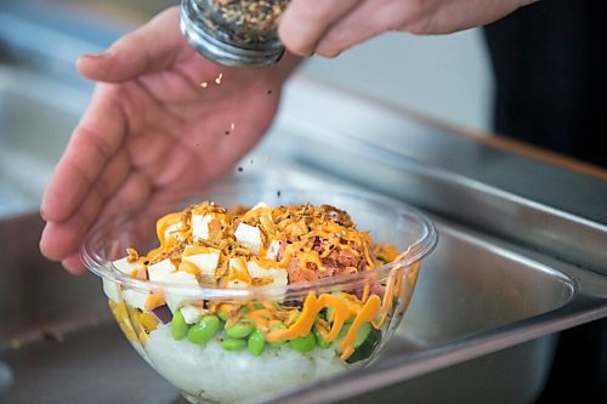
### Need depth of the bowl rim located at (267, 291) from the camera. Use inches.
Around 29.6 inches.

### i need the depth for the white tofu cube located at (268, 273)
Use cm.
Around 77.0 centimeters.

